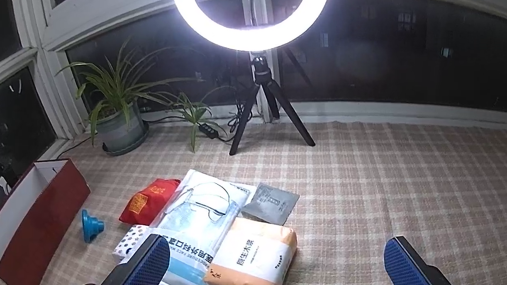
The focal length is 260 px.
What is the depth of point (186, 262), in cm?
30.2
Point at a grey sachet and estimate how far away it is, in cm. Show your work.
Position in the image: (270, 202)
Endpoints: (250, 199), (291, 212)
Span in the image = √((291 − 250)² + (212 − 199)²) = 43 px
Physical span ≈ 7.0 cm
Distance = focal length × physical span ÷ span in the image = 260 × 7.0 ÷ 43 = 42.3 cm
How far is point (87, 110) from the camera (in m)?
0.723
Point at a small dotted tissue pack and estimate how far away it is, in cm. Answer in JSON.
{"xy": [129, 242], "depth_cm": 32.7}
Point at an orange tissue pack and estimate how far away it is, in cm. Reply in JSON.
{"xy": [254, 264], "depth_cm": 28.4}
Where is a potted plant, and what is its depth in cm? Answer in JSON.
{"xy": [121, 119], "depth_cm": 53.8}
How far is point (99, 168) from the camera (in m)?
0.553
